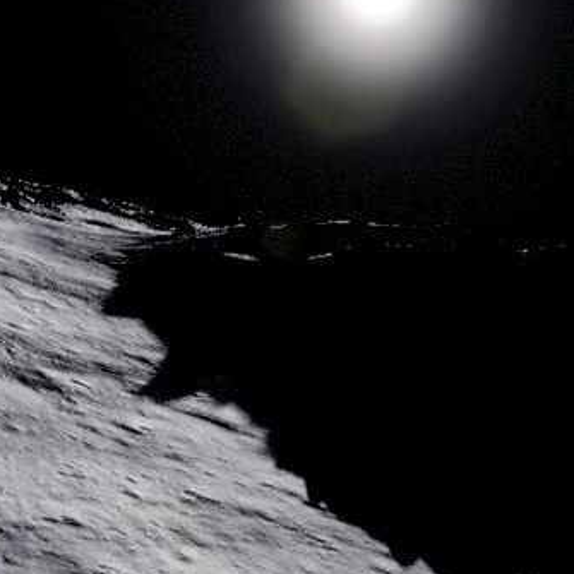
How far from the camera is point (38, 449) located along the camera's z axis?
1282 cm

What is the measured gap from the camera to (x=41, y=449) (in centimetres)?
1288

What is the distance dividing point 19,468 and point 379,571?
811 cm

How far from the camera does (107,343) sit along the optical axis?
25259 mm

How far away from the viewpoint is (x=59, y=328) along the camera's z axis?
83.3ft

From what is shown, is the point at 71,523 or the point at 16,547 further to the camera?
the point at 71,523

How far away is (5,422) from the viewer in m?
13.7

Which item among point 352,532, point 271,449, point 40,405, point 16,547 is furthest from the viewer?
point 271,449

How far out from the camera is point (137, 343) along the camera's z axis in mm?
27119

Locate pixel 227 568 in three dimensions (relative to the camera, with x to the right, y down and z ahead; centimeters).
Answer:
(-118, 543, 1023)

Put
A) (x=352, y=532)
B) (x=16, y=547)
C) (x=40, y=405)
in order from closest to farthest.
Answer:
(x=16, y=547) < (x=352, y=532) < (x=40, y=405)

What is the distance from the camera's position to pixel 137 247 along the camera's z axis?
203 feet

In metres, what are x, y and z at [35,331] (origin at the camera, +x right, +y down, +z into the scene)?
(-11.18, 2.08, 23.42)

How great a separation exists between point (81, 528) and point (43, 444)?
3.84m

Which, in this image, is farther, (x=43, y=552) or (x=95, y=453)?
(x=95, y=453)

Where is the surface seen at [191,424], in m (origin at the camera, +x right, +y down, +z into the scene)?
(-3.19, 4.56, 17.56)

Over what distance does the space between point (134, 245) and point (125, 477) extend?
180 feet

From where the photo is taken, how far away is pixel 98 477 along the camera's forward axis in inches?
486

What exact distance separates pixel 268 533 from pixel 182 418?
6780 mm

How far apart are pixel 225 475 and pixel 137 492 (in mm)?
2816

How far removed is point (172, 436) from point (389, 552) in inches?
279

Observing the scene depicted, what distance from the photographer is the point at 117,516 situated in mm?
10873

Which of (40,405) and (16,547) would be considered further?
(40,405)
